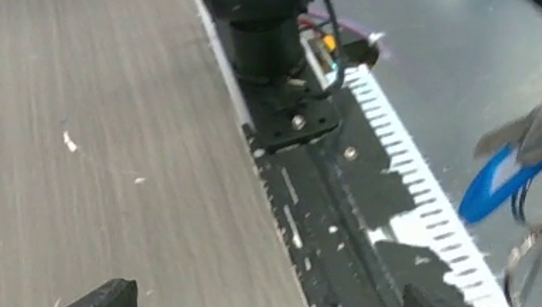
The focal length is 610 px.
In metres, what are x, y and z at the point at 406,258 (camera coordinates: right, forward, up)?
(0.098, 0.436, -0.076)

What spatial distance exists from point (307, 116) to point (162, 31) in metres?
0.21

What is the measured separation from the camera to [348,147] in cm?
51.3

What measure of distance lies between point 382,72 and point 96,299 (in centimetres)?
47.4

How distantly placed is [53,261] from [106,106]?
0.17m

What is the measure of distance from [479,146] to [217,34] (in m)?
0.29

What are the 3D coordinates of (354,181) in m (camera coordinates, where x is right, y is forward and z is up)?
(0.067, 0.488, -0.023)

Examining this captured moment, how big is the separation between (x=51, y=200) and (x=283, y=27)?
244 mm

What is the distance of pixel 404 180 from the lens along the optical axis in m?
0.48

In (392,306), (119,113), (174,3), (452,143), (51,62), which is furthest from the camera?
(174,3)

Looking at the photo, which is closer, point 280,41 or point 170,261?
point 170,261

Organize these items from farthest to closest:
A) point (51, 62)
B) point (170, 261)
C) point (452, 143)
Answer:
point (51, 62) → point (452, 143) → point (170, 261)

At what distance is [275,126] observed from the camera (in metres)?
0.53

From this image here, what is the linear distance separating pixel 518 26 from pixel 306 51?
201mm

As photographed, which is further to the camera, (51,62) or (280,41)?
(51,62)

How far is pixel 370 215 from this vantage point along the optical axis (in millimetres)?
464

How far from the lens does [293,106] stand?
540 millimetres

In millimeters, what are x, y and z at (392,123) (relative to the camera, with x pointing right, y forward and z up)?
(104, 526, 24)

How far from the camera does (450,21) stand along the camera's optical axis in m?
0.60

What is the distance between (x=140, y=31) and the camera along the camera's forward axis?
26.07 inches

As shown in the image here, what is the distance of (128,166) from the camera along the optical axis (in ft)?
1.75

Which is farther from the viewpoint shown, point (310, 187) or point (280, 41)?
point (280, 41)

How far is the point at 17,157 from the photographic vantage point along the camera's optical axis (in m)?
0.56
